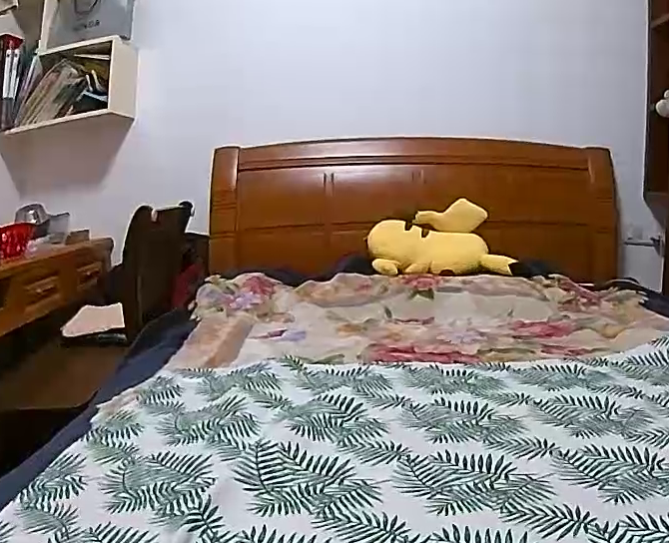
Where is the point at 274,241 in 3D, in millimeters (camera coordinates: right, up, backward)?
(-209, 108, -2126)

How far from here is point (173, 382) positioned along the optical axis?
1.147m

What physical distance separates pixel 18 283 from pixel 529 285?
1.504 meters

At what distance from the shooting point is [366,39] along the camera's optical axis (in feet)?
7.041

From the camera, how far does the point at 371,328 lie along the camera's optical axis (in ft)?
4.921

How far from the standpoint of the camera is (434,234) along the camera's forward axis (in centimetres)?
196.9

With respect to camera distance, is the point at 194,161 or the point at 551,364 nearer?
the point at 551,364

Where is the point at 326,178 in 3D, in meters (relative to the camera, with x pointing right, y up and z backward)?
(-0.037, 0.323, -2.133)

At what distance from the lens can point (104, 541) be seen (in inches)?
22.83

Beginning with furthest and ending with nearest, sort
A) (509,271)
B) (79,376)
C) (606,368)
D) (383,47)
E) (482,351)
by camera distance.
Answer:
1. (383,47)
2. (509,271)
3. (79,376)
4. (482,351)
5. (606,368)

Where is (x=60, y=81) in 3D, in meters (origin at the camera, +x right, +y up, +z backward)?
(-0.998, 0.711, -1.988)

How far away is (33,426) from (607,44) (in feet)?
7.355

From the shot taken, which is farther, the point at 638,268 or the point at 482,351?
the point at 638,268

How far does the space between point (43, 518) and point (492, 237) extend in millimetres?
1746

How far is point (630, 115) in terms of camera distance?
213.2 cm

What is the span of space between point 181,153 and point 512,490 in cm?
187.9

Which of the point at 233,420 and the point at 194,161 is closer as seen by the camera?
the point at 233,420

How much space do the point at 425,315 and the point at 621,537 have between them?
3.750 feet

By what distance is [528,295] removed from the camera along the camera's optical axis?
1735 millimetres

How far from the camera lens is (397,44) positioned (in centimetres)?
214.4

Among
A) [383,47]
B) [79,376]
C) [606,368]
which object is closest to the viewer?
[606,368]

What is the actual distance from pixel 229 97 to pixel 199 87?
12.4 centimetres

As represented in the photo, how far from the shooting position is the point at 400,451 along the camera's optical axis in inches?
30.71
